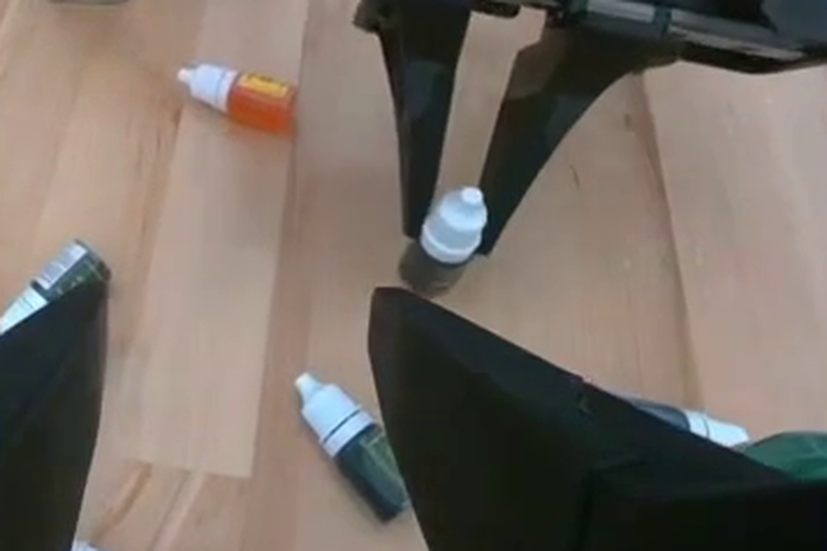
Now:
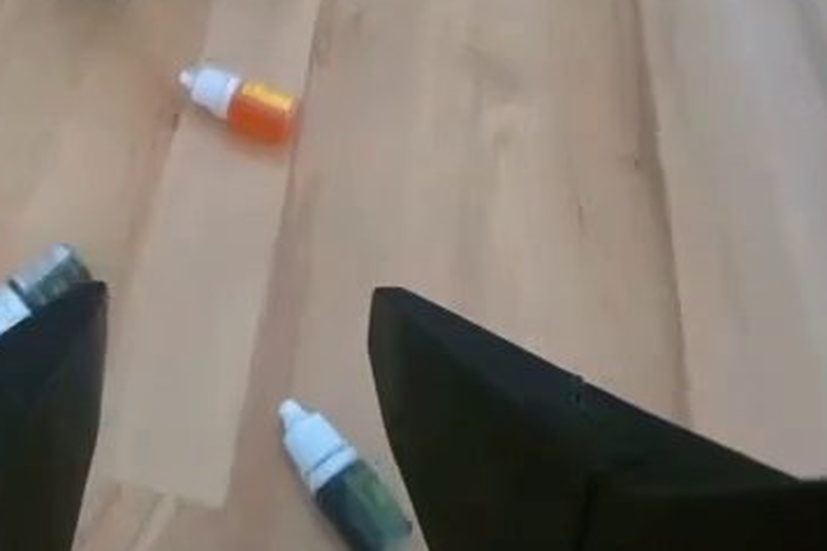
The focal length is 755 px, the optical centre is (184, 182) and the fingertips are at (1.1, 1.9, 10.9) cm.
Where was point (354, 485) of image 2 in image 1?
[370, 448]
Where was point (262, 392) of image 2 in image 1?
[279, 369]
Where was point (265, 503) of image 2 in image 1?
[288, 471]
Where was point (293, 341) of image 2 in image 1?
[305, 318]
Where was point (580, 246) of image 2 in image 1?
[577, 208]
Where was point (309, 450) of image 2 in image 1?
[326, 418]
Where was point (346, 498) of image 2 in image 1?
[363, 461]
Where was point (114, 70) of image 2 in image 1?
[115, 73]
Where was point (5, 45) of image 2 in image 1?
[10, 57]
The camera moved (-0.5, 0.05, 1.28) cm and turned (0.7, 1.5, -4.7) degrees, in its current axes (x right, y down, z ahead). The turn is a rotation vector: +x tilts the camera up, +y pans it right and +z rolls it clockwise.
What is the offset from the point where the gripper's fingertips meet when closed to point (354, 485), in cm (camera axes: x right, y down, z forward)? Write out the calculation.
In image 1: (370, 448)
Lens distortion: small
With the camera's turn undone = (370, 448) rotated by (-0.7, -1.5, 4.7) degrees = (327, 470)
Disparity in x = 327 - 354 = -27 px
Pixels from centre = 327 - 184 = 143 px
Depth = (focal length · move right - pixels from centre · move ahead) / disparity = (755 · (-0.5) - 143 · 1.28) / (-27) = (-377.5 - 183.04) / (-27) = -560.54 / (-27) = 20.8 cm
Right of the camera = (x - centre x) · depth / focal length = (354 - 184) · 20.8 / 755 = 4.7 cm
Down from the camera = (y - centre y) · depth / focal length = (485 - 182) · 20.8 / 755 = 8.3 cm
From the fingertips = (right, down, depth) - fingertips = (4.7, 8.3, 20.8) - (1.1, 1.9, 10.9) = (3.6, 6.4, 9.9) cm
Would the fingertips close on that exact spot? no
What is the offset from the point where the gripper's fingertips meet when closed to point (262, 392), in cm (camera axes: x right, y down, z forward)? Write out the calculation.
In image 1: (279, 369)
Lens distortion: small
With the camera's turn undone = (279, 369) rotated by (-0.7, -1.5, 4.7) degrees = (243, 385)
Disparity in x = 243 - 262 = -19 px
Pixels from centre = 243 - 184 = 59 px
Depth = (focal length · move right - pixels from centre · move ahead) / disparity = (755 · (-0.5) - 59 · 1.28) / (-19) = (-377.5 - 75.52) / (-19) = -453.02 / (-19) = 23.8 cm
Right of the camera = (x - centre x) · depth / focal length = (262 - 184) · 23.8 / 755 = 2.5 cm
Down from the camera = (y - centre y) · depth / focal length = (392 - 182) · 23.8 / 755 = 6.6 cm
From the fingertips = (right, down, depth) - fingertips = (2.5, 6.6, 23.8) - (1.1, 1.9, 10.9) = (1.4, 4.7, 12.9) cm
Would the fingertips close on that exact spot? no
